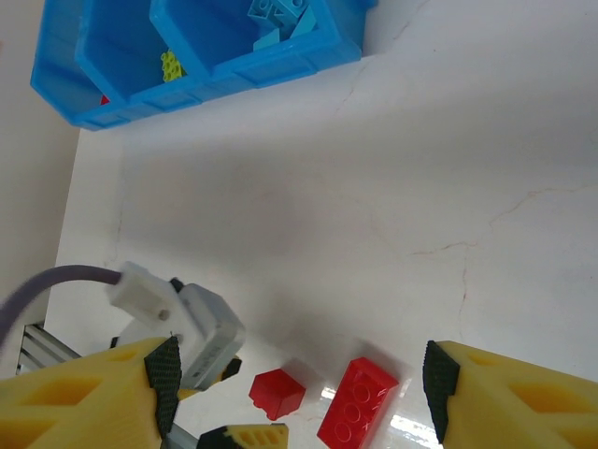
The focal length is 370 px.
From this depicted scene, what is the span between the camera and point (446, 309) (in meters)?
0.245

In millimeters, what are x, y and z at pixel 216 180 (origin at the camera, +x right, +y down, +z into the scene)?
(-89, -49, 405)

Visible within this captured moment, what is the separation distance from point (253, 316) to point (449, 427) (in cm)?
28.1

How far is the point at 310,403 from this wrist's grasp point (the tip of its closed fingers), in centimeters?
23.3

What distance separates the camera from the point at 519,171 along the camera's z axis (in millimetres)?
230

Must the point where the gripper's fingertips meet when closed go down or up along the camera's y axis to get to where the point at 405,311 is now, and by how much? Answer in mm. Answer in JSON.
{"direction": "down", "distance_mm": 28}

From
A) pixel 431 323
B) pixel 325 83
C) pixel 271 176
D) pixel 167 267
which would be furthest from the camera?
pixel 167 267

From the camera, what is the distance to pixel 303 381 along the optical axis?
305 mm

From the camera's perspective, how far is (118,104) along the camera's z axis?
1.452 ft

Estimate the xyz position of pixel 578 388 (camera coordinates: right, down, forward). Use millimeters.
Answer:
(51, 30, 66)

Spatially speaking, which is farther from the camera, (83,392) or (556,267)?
(556,267)

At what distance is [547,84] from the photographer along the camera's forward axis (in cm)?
22.7

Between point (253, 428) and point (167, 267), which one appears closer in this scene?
point (253, 428)

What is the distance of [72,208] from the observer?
2.056 ft

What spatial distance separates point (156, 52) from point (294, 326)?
0.382 meters

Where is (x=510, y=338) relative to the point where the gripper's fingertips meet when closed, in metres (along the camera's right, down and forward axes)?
(0.128, 0.035, 0.127)

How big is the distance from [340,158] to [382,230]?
7.4cm

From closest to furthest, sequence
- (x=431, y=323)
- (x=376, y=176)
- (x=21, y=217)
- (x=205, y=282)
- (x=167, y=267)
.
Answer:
(x=431, y=323)
(x=376, y=176)
(x=205, y=282)
(x=167, y=267)
(x=21, y=217)

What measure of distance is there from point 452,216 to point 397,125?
0.084m

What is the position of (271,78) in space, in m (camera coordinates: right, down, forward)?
(-0.023, -0.133, 0.332)

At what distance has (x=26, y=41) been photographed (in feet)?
2.113

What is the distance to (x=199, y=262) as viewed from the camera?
0.404 m

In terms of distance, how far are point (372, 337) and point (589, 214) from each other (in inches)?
6.17

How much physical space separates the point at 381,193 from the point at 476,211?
0.071 metres

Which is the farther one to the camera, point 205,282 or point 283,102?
point 205,282

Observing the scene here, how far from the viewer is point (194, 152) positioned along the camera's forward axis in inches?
17.16

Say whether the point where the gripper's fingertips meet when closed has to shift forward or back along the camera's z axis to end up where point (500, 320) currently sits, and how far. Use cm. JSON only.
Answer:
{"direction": "forward", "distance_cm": 13.1}
